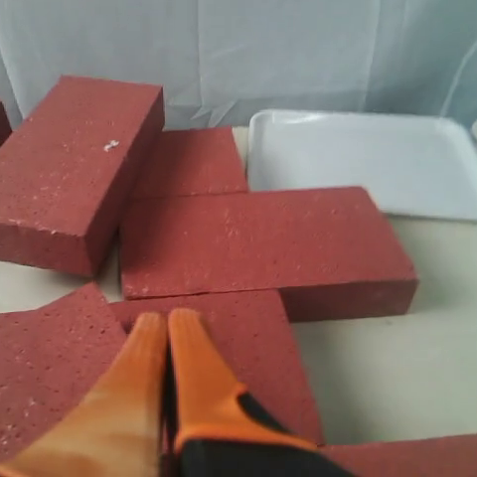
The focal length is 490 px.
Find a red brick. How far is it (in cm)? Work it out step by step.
Position in the image: (320, 245)
Opposite edges: (122, 265), (402, 249)
Apparent size = sqrt((402 - 122)^2 + (265 - 249)^2) = 280 px
Physical size ≈ 23.4 cm
Depth = focal length * physical size / apparent size = 490 * 23.4 / 280 = 41.0 cm
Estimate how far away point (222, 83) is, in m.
0.644
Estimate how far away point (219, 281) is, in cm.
39.1
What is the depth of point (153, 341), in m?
0.098
